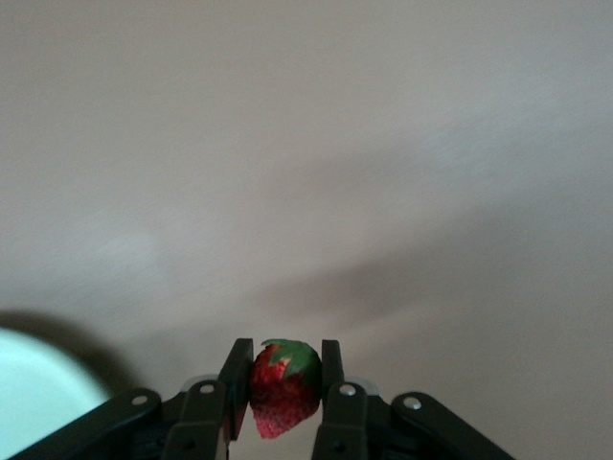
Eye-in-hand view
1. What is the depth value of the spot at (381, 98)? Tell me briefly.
Seen from the camera, the spot at (381, 98) lies at a depth of 247 mm.
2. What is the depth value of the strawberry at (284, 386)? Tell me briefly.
Seen from the camera, the strawberry at (284, 386) lies at a depth of 133 mm.
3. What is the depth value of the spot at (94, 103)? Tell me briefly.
Seen from the camera, the spot at (94, 103) lies at a depth of 241 mm.
